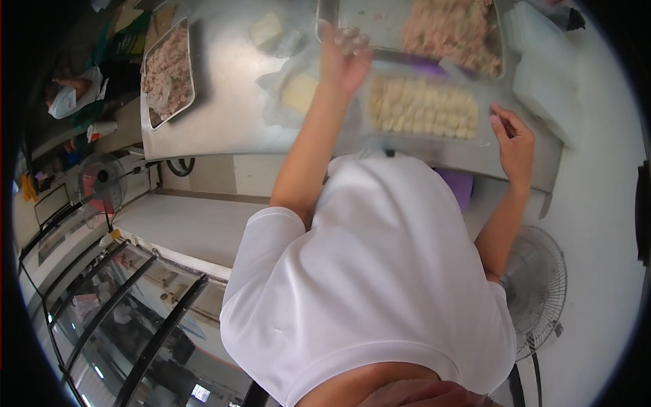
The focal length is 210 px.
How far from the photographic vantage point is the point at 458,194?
1.021m

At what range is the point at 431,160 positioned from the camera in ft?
1.736

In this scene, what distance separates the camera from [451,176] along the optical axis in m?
0.975

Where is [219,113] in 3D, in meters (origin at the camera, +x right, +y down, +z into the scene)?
(-0.376, -0.327, 0.553)

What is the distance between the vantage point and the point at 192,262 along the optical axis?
88.4 centimetres

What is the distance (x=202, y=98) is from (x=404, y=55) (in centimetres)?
64.0

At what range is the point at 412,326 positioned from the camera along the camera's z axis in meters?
0.154

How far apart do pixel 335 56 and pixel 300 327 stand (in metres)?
0.345

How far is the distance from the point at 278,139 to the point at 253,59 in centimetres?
27.5

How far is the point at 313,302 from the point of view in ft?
0.578

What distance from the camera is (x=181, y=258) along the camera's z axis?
908 millimetres

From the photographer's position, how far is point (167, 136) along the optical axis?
0.602 metres

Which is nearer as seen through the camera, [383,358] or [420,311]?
[383,358]

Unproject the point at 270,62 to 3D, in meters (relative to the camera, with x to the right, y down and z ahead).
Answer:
(-0.179, -0.422, 0.456)

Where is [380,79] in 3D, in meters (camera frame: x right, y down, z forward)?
(0.115, -0.326, 0.428)

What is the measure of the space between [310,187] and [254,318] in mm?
246

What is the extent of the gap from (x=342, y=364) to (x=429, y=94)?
547mm

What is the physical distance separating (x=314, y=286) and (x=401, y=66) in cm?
52.5

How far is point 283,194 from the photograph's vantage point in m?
0.368
